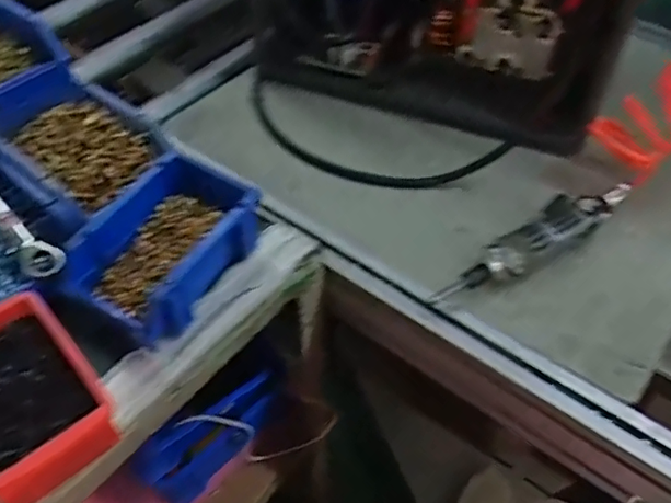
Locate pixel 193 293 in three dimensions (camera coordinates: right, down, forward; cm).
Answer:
(-12.1, 3.5, 53.8)

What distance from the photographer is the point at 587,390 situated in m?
0.55

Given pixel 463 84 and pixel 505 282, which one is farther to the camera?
pixel 463 84

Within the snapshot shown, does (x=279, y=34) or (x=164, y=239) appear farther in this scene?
(x=279, y=34)

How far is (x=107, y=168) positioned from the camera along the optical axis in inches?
23.92

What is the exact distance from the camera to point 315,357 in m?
0.78

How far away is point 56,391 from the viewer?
47.4 centimetres

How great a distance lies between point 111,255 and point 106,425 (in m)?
0.16

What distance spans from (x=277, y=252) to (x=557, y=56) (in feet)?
1.33

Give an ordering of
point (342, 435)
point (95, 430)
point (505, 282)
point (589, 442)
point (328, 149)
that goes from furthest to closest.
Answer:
point (342, 435) > point (328, 149) > point (505, 282) > point (589, 442) > point (95, 430)

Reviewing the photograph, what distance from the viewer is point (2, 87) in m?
0.62

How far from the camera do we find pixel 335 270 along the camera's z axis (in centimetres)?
63.8

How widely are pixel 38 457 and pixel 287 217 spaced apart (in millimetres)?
336

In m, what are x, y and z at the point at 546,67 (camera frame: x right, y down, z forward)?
(0.255, -0.222, 0.755)

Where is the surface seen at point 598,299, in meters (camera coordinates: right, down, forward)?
(0.270, 0.050, 0.645)

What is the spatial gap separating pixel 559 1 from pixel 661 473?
1.664ft

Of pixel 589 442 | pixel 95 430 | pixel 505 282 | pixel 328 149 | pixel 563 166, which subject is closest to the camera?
pixel 95 430

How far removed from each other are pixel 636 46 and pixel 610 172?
0.47m

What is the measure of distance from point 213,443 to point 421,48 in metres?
0.57

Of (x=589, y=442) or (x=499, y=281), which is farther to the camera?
(x=499, y=281)

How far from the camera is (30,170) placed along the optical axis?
574 millimetres

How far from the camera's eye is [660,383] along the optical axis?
83.9 centimetres

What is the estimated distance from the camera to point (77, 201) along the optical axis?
587 mm
